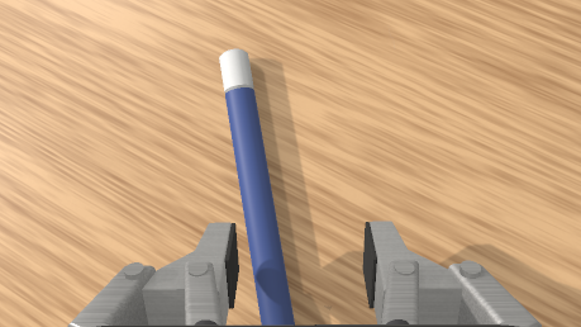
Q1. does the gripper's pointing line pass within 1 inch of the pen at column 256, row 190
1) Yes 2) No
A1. 1)

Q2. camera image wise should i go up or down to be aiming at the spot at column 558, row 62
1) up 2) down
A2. 1)

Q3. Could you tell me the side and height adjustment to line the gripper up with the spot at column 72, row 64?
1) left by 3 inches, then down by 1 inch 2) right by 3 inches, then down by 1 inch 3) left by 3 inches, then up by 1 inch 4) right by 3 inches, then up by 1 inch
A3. 3)

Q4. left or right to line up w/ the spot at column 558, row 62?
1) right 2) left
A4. 1)

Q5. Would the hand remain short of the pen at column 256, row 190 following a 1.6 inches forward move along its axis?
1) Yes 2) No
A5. 2)

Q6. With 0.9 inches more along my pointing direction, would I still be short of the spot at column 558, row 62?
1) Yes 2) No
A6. 1)

